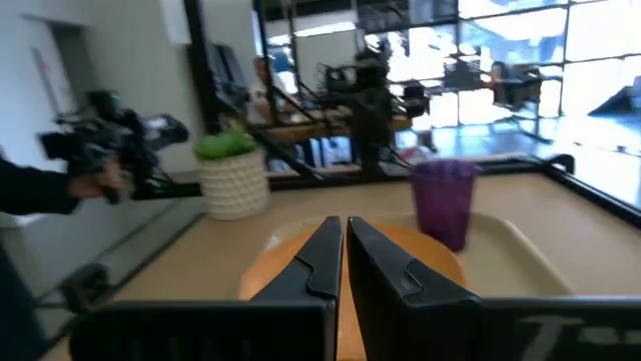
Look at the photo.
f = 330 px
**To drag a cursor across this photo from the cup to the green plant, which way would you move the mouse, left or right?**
left

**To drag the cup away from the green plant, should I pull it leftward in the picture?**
no

